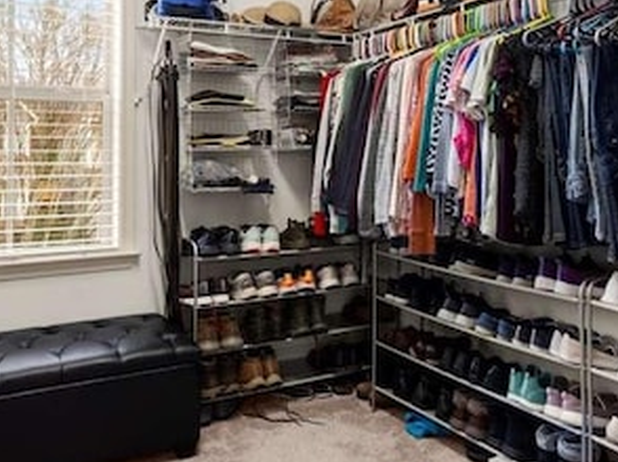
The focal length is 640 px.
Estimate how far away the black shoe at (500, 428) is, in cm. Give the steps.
Edge pixels: (501, 405), (501, 451)
True size parallel to the image plane ≈ 17.9 cm
Size in the image = 451 - 405 = 46 px
Depth = focal length · true size / size in the image = 640 · 17.9 / 46 = 249.0 cm
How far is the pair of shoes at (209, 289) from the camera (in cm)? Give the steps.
Edge pixels: (179, 295), (231, 289)
True size parallel to the image plane ≈ 24.8 cm
Size in the image = √((231 - 179)² + (295 - 289)²) = 52 px
Depth = focal length · true size / size in the image = 640 · 24.8 / 52 = 305.2 cm
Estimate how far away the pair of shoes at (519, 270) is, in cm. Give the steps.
Edge pixels: (497, 272), (537, 272)
True size parallel to the image plane ≈ 15.4 cm
Size in the image = 537 - 497 = 40 px
Depth = focal length · true size / size in the image = 640 · 15.4 / 40 = 246.4 cm
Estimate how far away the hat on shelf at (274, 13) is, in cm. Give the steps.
Edge pixels: (239, 12), (302, 17)
True size parallel to the image plane ≈ 32.8 cm
Size in the image = √((302 - 239)² + (17 - 12)²) = 63 px
Depth = focal length · true size / size in the image = 640 · 32.8 / 63 = 333.2 cm
